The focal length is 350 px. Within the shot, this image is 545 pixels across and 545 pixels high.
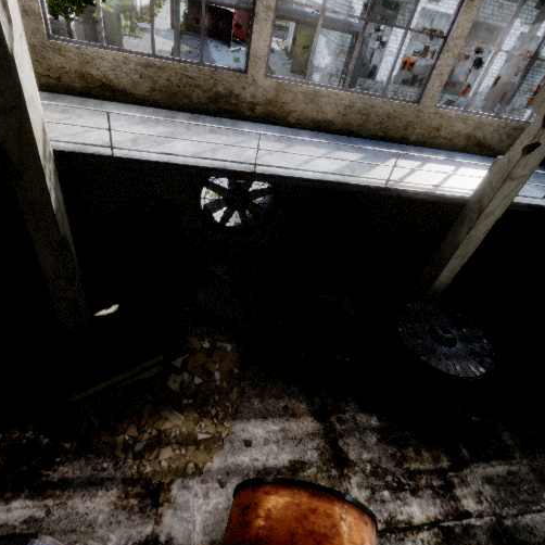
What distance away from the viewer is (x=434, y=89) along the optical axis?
815cm

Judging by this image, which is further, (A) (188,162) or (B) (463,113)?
(B) (463,113)

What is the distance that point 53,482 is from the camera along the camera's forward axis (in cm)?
547

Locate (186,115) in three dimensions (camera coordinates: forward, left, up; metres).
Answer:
(7.54, 1.86, 3.35)

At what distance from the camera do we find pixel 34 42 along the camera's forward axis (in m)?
6.48

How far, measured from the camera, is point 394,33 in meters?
27.4

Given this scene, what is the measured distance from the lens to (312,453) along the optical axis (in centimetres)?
665

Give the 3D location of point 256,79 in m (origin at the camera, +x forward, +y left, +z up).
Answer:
(7.45, 0.34, 4.04)

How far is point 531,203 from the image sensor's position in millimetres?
7556

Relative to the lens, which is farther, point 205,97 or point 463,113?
point 463,113

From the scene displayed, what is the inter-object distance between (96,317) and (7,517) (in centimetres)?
399

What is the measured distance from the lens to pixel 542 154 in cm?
610

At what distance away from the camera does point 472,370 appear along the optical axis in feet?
22.0

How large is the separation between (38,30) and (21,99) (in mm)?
3149

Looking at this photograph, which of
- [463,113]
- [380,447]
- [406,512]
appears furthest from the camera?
[463,113]

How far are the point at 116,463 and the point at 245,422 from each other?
2395 mm

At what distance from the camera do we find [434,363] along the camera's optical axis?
6.66 metres

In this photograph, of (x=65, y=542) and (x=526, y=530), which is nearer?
(x=65, y=542)

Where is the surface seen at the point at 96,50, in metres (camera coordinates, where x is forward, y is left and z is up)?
(6.70, 3.37, 4.21)

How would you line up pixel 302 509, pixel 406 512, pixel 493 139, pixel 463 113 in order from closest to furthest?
pixel 302 509 → pixel 406 512 → pixel 463 113 → pixel 493 139

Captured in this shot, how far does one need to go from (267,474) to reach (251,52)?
8149 mm

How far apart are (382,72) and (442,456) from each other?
30.2 m

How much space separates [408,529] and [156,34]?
43.5m
